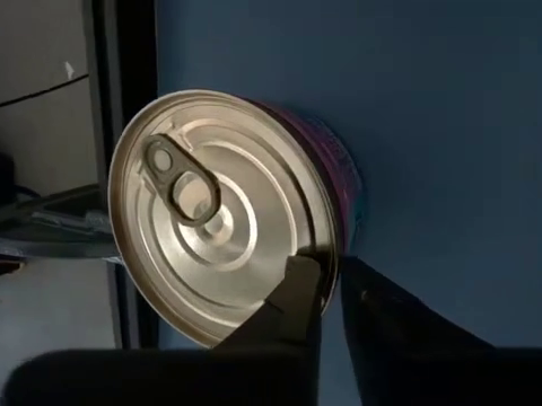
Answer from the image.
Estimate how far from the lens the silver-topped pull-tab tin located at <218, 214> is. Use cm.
11.9 cm, roughly.

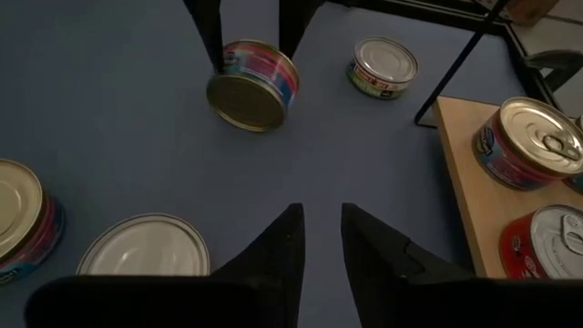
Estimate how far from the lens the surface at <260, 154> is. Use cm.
30.8 cm, roughly.

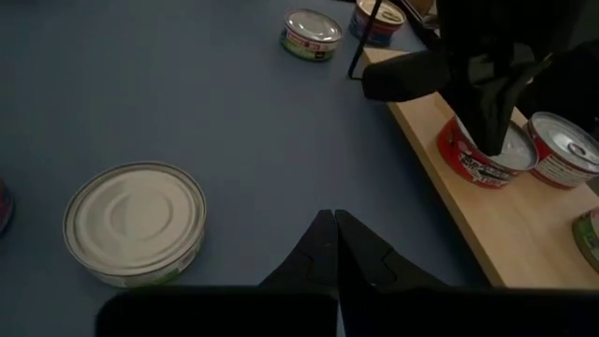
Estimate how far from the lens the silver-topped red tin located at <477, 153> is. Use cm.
26.8 cm, roughly.

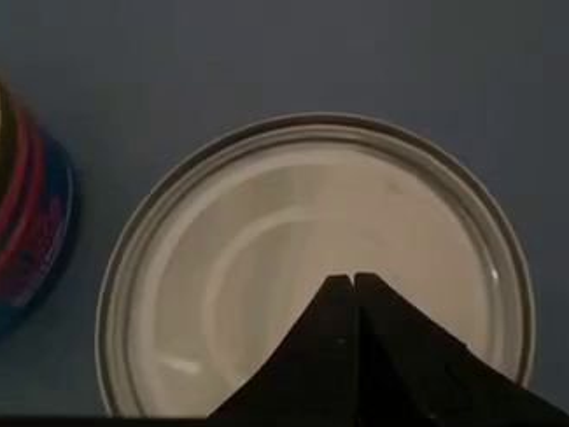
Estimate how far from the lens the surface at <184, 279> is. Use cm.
12.2 cm, roughly.

